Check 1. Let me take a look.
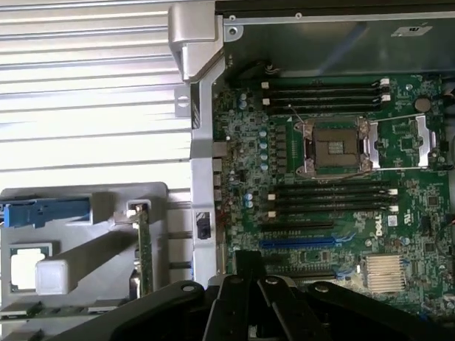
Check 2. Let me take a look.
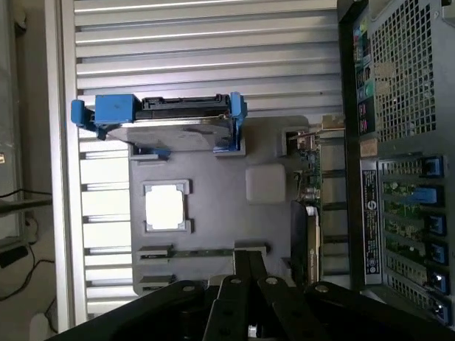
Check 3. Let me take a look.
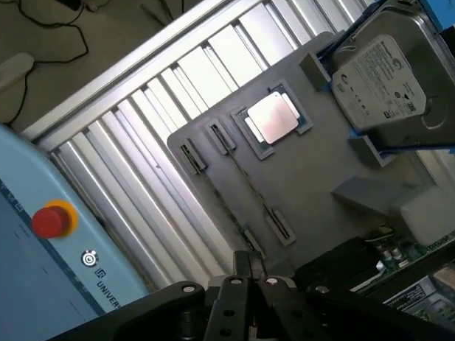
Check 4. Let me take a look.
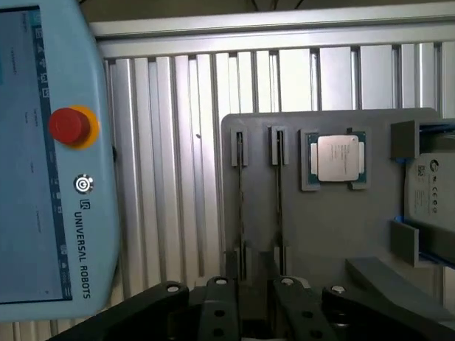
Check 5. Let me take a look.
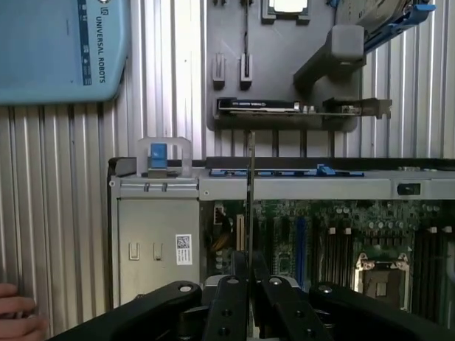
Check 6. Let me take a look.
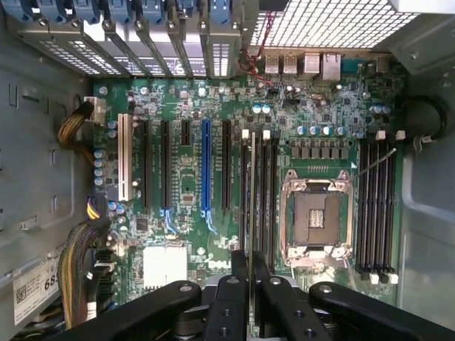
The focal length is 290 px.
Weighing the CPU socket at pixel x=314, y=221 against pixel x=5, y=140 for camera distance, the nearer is pixel x=5, y=140.
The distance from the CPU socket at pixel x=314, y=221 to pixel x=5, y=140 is 27cm.
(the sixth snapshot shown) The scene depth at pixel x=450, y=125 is 25cm.
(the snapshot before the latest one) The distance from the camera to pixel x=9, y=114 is 39cm.
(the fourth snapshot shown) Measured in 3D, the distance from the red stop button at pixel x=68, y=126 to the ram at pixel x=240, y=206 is 16cm.
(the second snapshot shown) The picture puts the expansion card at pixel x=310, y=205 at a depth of 28cm.
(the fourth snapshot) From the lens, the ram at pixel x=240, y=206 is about 28cm away.
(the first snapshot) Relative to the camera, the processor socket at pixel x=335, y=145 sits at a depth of 36cm.
